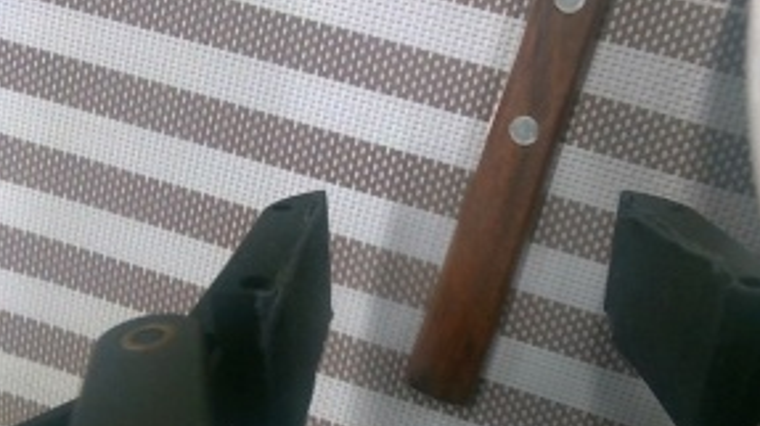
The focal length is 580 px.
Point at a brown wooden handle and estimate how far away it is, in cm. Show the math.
Position in the image: (501, 202)
Endpoints: (477, 169), (542, 192)
Size in the image = √((542 - 477)² + (192 - 169)²) = 69 px
Physical size ≈ 1.4 cm
Distance = focal length × physical size / size in the image = 580 × 1.4 / 69 = 11.8 cm
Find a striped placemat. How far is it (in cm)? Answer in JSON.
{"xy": [170, 99], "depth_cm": 13.5}
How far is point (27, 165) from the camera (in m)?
0.143
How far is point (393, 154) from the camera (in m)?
0.129
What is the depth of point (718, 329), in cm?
8.0
